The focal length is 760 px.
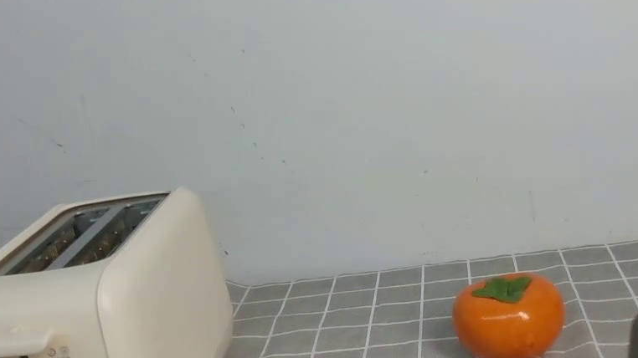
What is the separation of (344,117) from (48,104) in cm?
30.9

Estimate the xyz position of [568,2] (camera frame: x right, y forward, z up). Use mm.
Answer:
(238, 714, 169)

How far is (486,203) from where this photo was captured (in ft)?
2.612

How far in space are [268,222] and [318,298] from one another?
0.339 ft

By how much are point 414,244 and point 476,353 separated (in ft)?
0.758

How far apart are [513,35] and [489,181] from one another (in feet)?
0.507

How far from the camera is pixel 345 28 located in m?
0.751

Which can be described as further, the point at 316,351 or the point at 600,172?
the point at 600,172

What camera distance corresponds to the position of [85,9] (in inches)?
30.76

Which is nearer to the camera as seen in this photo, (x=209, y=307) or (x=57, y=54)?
(x=209, y=307)

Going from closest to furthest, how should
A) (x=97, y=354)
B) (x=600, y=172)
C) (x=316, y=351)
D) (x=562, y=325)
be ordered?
(x=97, y=354)
(x=562, y=325)
(x=316, y=351)
(x=600, y=172)

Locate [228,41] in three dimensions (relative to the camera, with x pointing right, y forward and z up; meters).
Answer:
(-0.090, 0.772, 0.138)

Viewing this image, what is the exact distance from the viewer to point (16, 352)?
18.54 inches

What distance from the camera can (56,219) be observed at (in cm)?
62.4

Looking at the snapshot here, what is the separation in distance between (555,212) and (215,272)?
36.3 cm

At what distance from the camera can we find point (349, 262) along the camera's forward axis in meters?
0.841

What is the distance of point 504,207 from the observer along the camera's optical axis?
79.5 centimetres

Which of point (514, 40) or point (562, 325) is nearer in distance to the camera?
point (562, 325)

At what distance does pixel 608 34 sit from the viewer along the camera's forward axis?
2.358 feet

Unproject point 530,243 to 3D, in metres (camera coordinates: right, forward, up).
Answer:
(0.228, 0.806, -0.070)

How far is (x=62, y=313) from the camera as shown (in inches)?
18.82

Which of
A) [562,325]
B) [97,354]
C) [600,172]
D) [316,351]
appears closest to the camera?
[97,354]

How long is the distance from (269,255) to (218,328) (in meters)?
0.196
